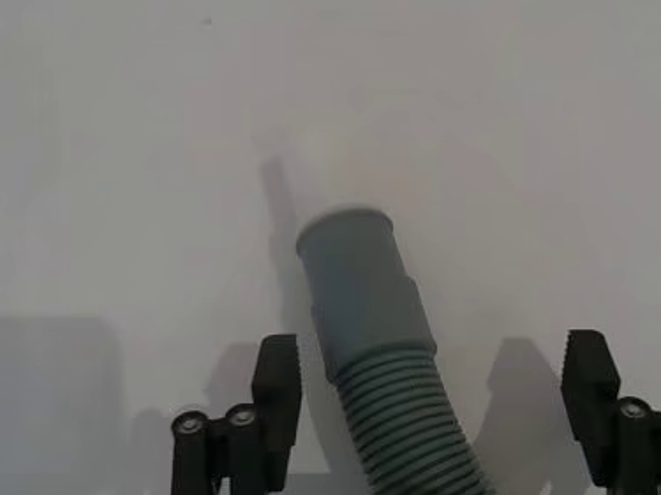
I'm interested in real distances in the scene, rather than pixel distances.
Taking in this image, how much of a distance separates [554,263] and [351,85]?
0.070 m

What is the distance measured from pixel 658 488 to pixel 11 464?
0.427 ft

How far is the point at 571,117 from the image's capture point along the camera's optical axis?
17.9 centimetres

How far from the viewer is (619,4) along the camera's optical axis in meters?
0.194

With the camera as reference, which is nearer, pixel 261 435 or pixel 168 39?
pixel 261 435

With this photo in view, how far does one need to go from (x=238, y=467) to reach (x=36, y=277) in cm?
6.8

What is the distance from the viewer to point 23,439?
0.494 ft

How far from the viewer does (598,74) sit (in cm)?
18.5

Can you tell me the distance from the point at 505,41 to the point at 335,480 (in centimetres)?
12.4

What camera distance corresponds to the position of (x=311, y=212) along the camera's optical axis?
16.9cm

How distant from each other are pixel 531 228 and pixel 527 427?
49 millimetres

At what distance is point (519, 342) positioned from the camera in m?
0.155

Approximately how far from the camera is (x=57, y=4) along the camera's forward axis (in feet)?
0.654

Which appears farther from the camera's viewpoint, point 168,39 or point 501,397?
point 168,39

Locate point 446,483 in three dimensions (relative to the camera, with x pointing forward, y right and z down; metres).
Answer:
(0.142, 0.024, 0.050)

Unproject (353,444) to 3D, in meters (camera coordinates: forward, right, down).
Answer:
(0.152, 0.005, 0.044)

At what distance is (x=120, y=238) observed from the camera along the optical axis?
0.553 feet

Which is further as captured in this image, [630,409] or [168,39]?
[168,39]

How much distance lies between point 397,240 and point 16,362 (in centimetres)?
8.9

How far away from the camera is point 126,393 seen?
0.153 metres

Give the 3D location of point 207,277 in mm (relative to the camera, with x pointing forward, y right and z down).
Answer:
(164, -28, 7)
